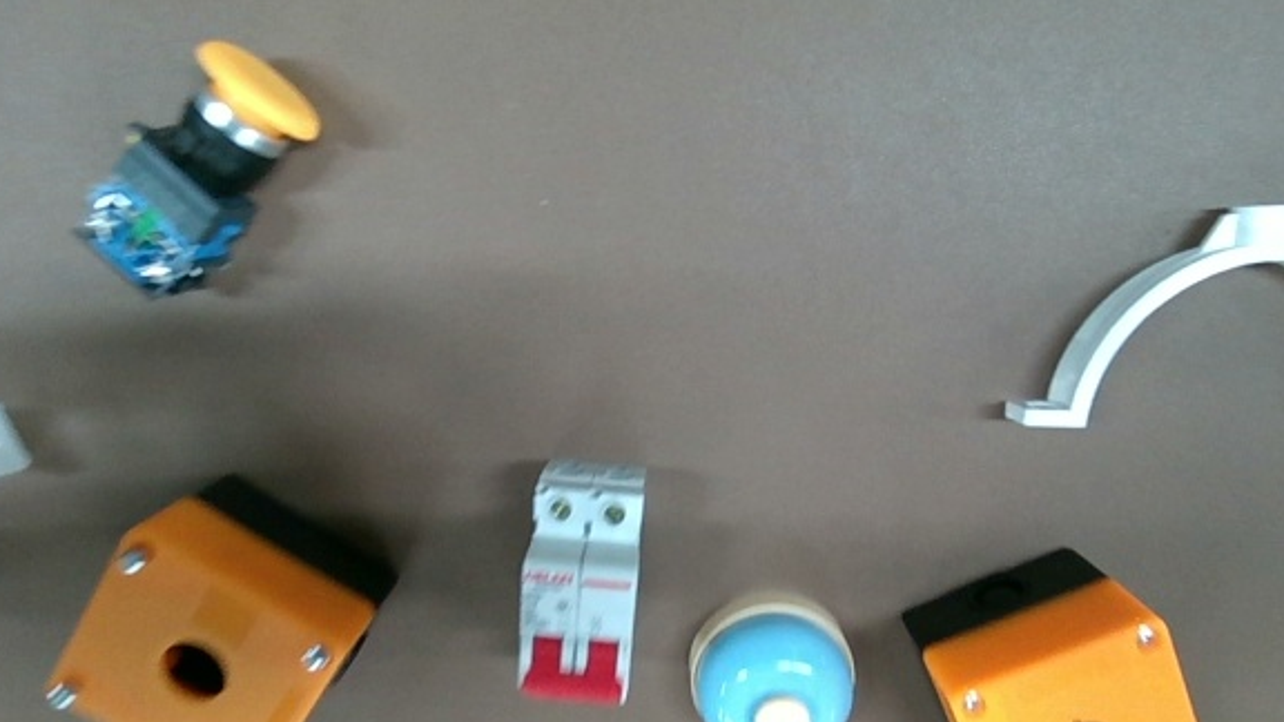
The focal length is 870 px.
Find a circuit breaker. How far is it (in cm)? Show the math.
Location: (587, 582)
Edge pixels: (520, 578), (638, 587)
Size in the image = √((638 - 520)² + (587 - 578)²) = 118 px
True size ≈ 3.6 cm
Depth = focal length · true size / size in the image = 870 · 3.6 / 118 = 26.5 cm
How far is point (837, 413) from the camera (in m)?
0.316
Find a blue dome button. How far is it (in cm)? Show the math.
Location: (772, 678)
Edge pixels: (689, 679), (854, 679)
Size in the image = 854 - 689 = 165 px
True size ≈ 6.1 cm
Depth = focal length · true size / size in the image = 870 · 6.1 / 165 = 32.2 cm
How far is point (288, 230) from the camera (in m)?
0.300
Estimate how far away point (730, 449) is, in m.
0.321
